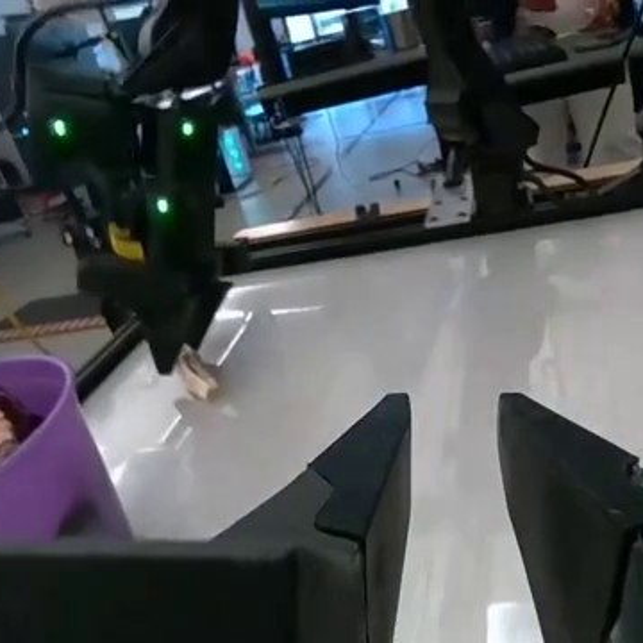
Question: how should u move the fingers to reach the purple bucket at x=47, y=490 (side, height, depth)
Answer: 15.6 centimeters left, 8.6 centimeters down, 9.9 centimeters forward

